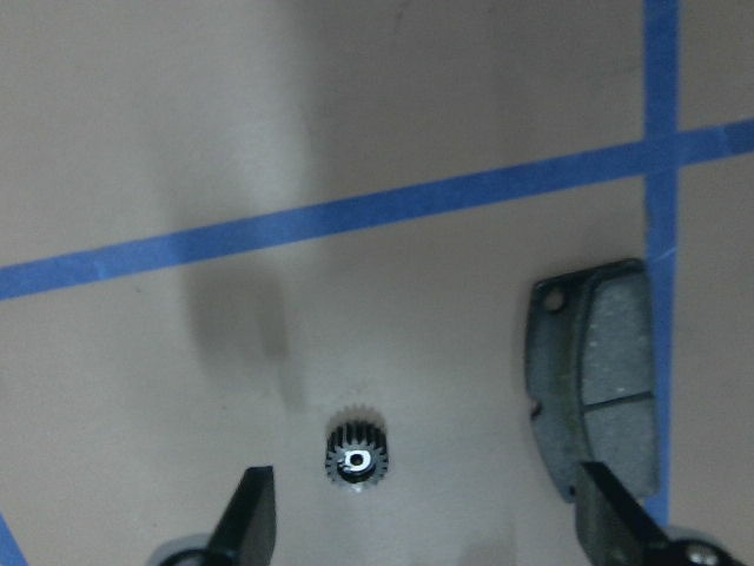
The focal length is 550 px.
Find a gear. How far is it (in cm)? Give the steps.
Position in the image: (357, 445)
Edge pixels: (352, 489), (362, 421)
Size in the image = √((362 - 352)² + (489 - 421)²) = 69 px
Physical size ≈ 2.3 cm
Distance = focal length × physical size / size in the image = 550 × 2.3 / 69 = 18.3 cm
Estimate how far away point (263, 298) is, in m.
0.173
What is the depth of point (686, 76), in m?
0.156
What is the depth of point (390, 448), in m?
0.195
